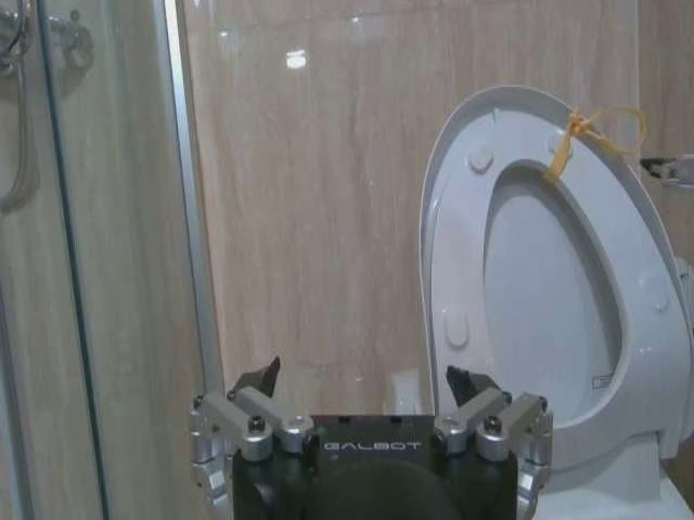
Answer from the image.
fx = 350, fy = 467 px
the depth at the surface at 396,371? No need to be exact. 84 centimetres
Would the surface at 343,69 be more than 200 centimetres from the camera in this shot? no
Find the depth of the surface at 281,193. No need to be exact. 80 centimetres
Where along the depth axis is the surface at 128,203, counting from the camera? No need to be exact. 72 centimetres
